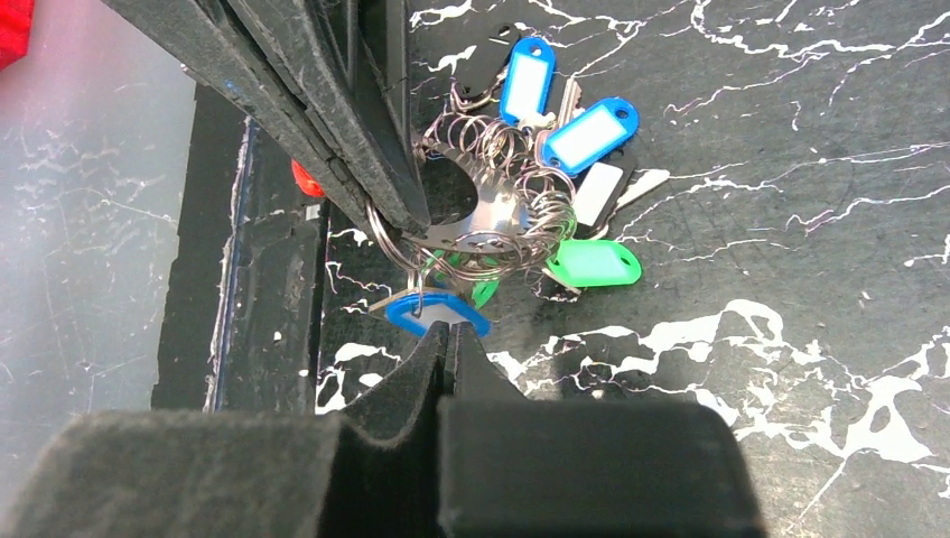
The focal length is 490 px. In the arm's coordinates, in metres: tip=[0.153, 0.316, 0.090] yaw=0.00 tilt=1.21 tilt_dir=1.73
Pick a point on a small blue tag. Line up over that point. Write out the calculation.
Small blue tag: at (446, 308)
Where the gripper would land: (521, 359)
Offset right in the picture ~ -0.001 m
Offset up in the picture ~ 0.008 m
Picture right, in the arm's axes = (cos(yaw), sin(yaw)) = (cos(0.00), sin(0.00)) = (1.000, 0.000)
Picture up, in the arm's axes = (-sin(yaw), cos(yaw)) = (0.000, 1.000)
Move = offset right * picture right + offset up * picture up = -0.001 * (1.000, 0.000) + 0.008 * (0.000, 1.000) = (-0.001, 0.008) m
New position = tip + move = (0.153, 0.316) + (-0.001, 0.008) = (0.152, 0.324) m
Distance to move = sqrt((-0.001)**2 + 0.008**2) = 0.008 m
Lined up already (within 0.02 m)? 0.008 < 0.02, so yes
